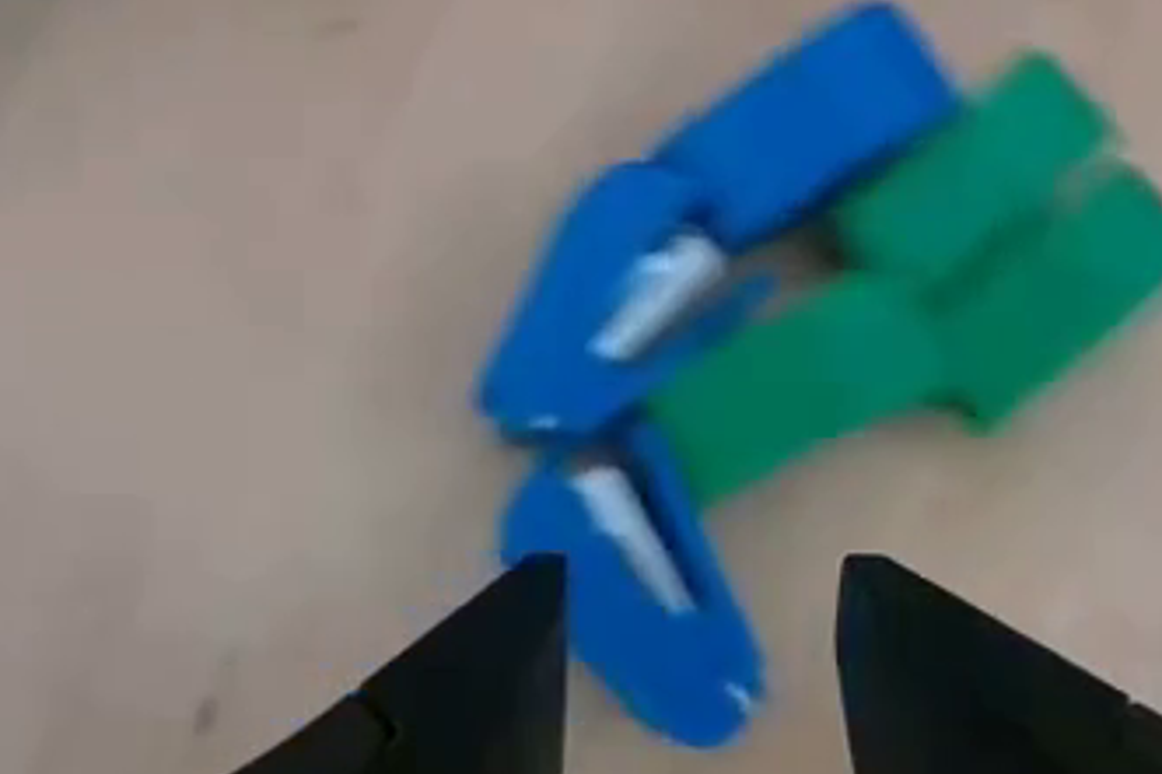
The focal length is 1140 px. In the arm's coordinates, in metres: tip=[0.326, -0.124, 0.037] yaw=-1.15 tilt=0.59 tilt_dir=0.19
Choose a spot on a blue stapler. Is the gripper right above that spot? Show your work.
Blue stapler: at (603, 513)
Going straight down, the gripper lands at: (638, 618)
Error right in the picture ≈ -0.004 m
Error up in the picture ≈ 0.013 m
Picture right, in the arm's axes = (cos(yaw), sin(yaw)) = (cos(-1.15), sin(-1.15)) = (0.408, -0.913)
Picture up, in the arm's axes = (-sin(yaw), cos(yaw)) = (0.913, 0.408)
Move = error right × picture right + error up × picture up = -0.004 × (0.408, -0.913) + 0.013 × (0.913, 0.408) = (0.010, 0.009) m
Target = tip + move = (0.326, -0.124) + (0.010, 0.009) = (0.336, -0.115) m
Length of the move = √(0.010² + 0.009²) = 0.013 m
Lined up (within 0.02 m)? 0.013 < 0.02, so yes
